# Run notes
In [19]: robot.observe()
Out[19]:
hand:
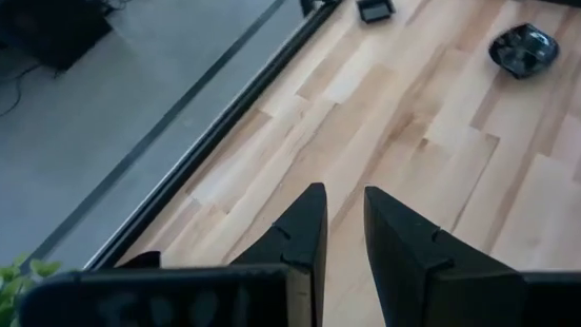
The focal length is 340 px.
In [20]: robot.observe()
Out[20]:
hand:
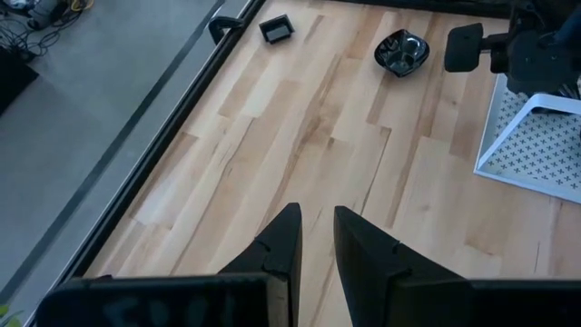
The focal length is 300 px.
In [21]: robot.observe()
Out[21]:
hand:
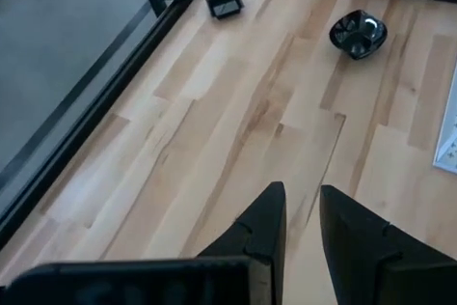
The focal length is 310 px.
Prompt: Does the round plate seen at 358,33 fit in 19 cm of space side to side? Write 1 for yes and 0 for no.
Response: 1

